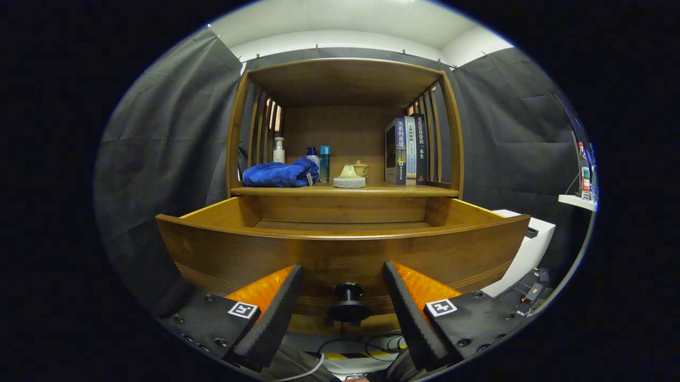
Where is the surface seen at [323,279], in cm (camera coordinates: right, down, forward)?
(-2.0, 9.0, 15.1)

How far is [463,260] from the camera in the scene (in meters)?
0.156

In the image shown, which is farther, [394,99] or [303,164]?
[394,99]

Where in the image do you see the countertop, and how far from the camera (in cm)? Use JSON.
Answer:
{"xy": [345, 190], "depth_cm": 36.4}

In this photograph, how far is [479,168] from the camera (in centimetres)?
114.5

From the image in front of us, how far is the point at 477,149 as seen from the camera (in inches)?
44.47

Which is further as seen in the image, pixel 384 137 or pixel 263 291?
pixel 384 137

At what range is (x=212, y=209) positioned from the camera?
10.52 inches

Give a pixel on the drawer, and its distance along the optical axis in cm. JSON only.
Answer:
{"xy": [340, 249], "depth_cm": 14.7}

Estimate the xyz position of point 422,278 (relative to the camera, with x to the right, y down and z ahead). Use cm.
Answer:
(6.0, 7.1, 11.2)

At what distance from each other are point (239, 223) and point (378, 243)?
35.6 centimetres

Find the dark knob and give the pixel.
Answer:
(348, 303)

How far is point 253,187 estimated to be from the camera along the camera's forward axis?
41.3 centimetres

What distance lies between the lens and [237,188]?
14.78 inches

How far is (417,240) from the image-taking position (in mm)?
149

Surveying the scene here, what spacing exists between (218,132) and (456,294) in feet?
4.533

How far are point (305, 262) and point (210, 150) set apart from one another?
3.802ft

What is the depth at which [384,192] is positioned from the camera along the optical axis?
1.177ft

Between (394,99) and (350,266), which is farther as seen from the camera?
(394,99)

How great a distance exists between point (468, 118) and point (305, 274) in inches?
69.55

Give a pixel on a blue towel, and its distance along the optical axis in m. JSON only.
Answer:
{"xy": [280, 174], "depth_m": 0.389}
